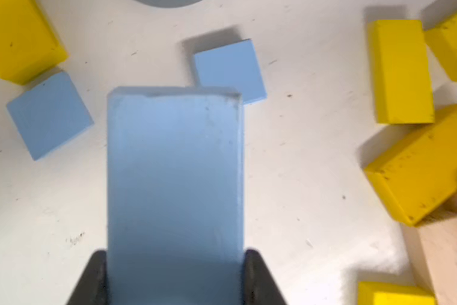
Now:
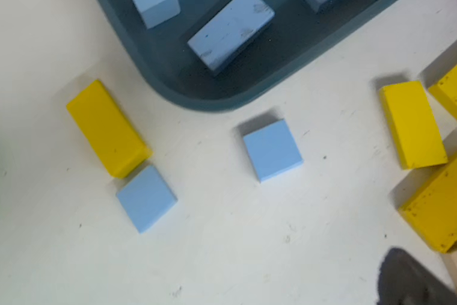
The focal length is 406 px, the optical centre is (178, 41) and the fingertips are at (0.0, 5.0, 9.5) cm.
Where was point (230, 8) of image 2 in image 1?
out of view
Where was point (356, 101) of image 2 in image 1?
[340, 33]
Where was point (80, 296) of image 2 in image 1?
out of view
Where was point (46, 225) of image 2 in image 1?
out of view
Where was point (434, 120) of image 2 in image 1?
[427, 69]
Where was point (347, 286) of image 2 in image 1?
[291, 250]
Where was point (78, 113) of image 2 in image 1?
out of view
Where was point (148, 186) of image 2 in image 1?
[55, 100]
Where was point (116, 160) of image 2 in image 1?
[12, 59]
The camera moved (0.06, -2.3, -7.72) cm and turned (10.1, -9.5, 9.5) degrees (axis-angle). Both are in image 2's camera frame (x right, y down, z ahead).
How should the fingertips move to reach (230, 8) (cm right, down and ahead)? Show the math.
Same point in image 1: out of view, so can't triangulate
Depth by eye ≈ 29.6 cm
Right of the camera = (x − centre x) × depth / focal length = (230 − 178) × 29.6 / 406 = 3.8 cm
Down from the camera = (y − centre y) × depth / focal length = (8 − 41) × 29.6 / 406 = -2.4 cm
From the fingertips = (right, down, depth) − fingertips = (3.8, -2.4, 29.6) − (0.0, 5.0, 9.5) = (3.8, -7.4, 20.1) cm
Between the fingers? no
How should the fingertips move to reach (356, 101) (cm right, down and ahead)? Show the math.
Same point in image 1: (340, 33)
Lens distortion: small
With the camera's turn undone = (340, 33) rotated by (-10.1, 9.5, -9.5) degrees = (428, 72)
Disparity in x = 428 − 356 = 72 px
Pixels from centre = 428 − 178 = 250 px
Depth = (focal length × move right − pixels from centre × move ahead) / disparity = (406 × 0.06 − 250 × (-7.72)) / 72 = (24.36 − (-1930)) / 72 = 1954.36 / 72 = 27.1 cm
Right of the camera ≈ 11.9 cm
Down from the camera ≈ 3.8 cm
From the fingertips = (right, down, depth) − fingertips = (11.9, 3.8, 27.1) − (0.0, 5.0, 9.5) = (11.9, -1.2, 17.6) cm
Between the fingers? no
